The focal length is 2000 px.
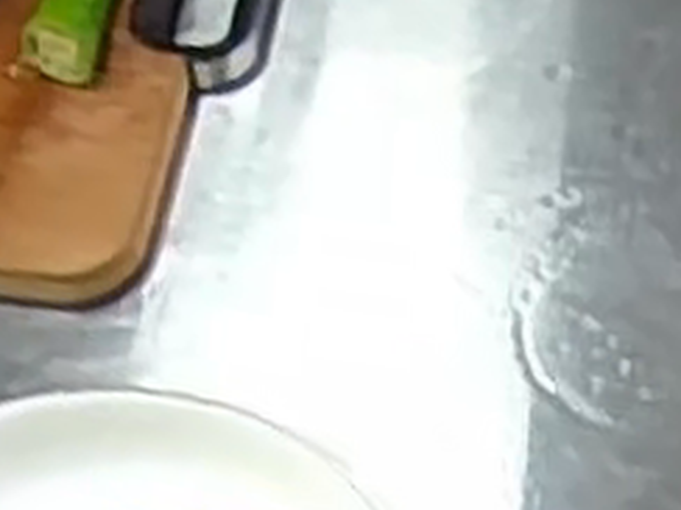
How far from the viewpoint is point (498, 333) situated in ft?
2.231

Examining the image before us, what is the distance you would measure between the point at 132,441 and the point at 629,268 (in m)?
0.183

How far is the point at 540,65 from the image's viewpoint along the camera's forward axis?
73.1cm

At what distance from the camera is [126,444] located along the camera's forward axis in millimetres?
607

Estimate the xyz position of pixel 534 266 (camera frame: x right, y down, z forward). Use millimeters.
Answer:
(65, 4, 678)

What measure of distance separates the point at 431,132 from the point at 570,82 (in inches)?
2.09

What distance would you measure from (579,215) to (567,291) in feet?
0.117

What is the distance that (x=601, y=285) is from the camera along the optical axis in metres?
0.675

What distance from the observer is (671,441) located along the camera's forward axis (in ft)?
2.108

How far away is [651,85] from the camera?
28.57 inches

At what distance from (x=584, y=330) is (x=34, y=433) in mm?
184

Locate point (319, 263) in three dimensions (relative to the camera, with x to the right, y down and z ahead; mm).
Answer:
(-7, 3, 699)

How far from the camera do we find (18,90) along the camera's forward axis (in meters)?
0.705

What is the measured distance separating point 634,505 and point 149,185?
19.3 centimetres

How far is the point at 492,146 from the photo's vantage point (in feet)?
2.337

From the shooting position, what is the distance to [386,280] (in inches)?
27.33

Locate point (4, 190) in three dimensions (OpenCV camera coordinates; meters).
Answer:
(-0.117, -0.023, 0.694)

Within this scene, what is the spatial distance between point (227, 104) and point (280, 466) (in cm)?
16.9
